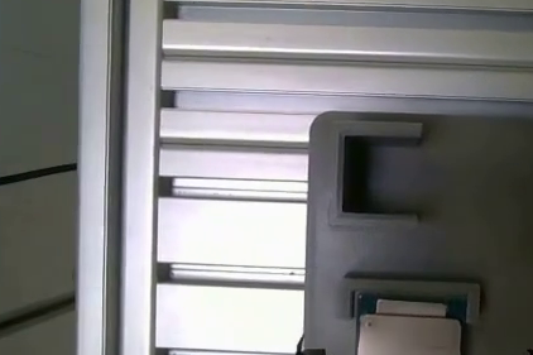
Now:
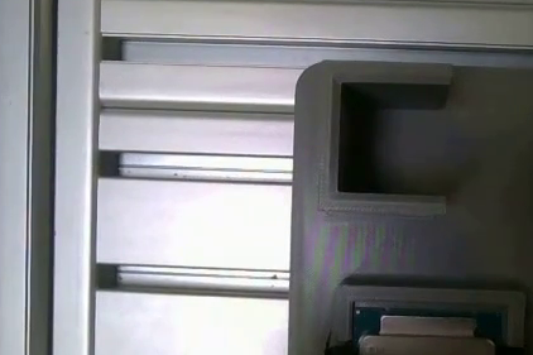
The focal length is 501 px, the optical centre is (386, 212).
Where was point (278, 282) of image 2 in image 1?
[295, 277]
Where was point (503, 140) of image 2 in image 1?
[464, 169]
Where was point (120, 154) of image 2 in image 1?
[174, 179]
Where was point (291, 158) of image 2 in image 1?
[306, 183]
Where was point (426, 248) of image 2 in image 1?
[407, 250]
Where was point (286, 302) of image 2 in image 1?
[302, 292]
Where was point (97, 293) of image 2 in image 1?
[158, 286]
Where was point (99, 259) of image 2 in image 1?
[159, 259]
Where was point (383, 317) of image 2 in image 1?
[378, 300]
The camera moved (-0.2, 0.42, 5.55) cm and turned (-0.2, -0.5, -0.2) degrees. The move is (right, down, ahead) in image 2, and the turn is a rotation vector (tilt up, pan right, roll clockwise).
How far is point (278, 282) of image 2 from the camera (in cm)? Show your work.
Same point in image 1: (295, 277)
Lens distortion: small
Without the rotation = (295, 277) rotated by (0.2, 0.5, 0.2) degrees = (299, 275)
Parallax in x = 299 − 278 = 21 px
Pixels from centre = 299 − 386 = -87 px
Depth = (focal length × move right − pixels from centre × move ahead) ÷ parallax = (501 × (-0.2) − (-87) × 5.55) ÷ 21 = (-100.2 − (-482.85)) ÷ 21 = 382.65 ÷ 21 = 18.2 cm
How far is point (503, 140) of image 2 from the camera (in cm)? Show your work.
Same point in image 1: (464, 169)
Lens distortion: small
Without the rotation = (464, 169) rotated by (0.2, 0.5, 0.2) degrees = (469, 167)
Parallax in x = 469 − 503 = -34 px
Pixels from centre = 469 − 386 = 83 px
Depth = (focal length × move right − pixels from centre × move ahead) ÷ parallax = (501 × (-0.2) − 83 × 5.55) ÷ (-34) = (-100.2 − 460.65) ÷ (-34) = -560.85 ÷ (-34) = 16.5 cm
